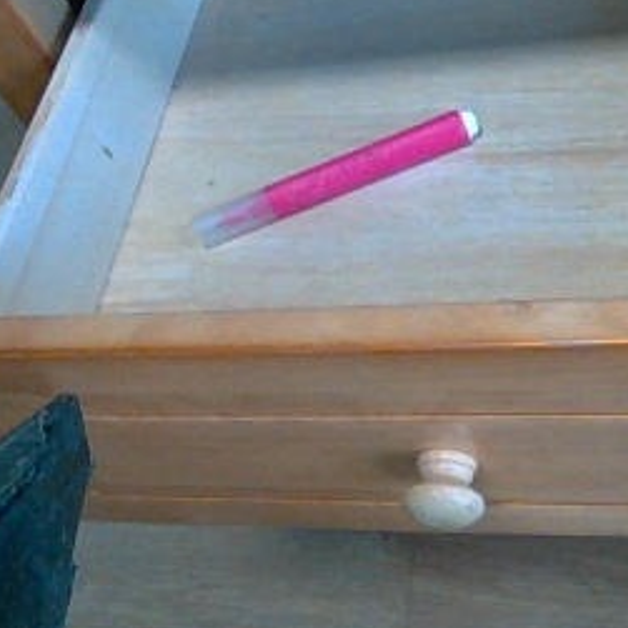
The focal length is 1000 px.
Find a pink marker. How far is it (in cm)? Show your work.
Location: (339, 178)
Opposite edges: (199, 235), (477, 121)
Size in the image = √((477 − 199)² + (235 − 121)²) = 300 px
Real size ≈ 13.2 cm
Depth = focal length × real size ÷ size in the image = 1000 × 13.2 ÷ 300 = 44.0 cm
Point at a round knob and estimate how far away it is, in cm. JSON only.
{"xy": [444, 489], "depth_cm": 29.6}
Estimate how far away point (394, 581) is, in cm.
63.8
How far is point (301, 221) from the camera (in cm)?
43.7
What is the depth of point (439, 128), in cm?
43.9
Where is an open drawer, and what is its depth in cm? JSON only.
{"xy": [444, 349], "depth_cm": 25.8}
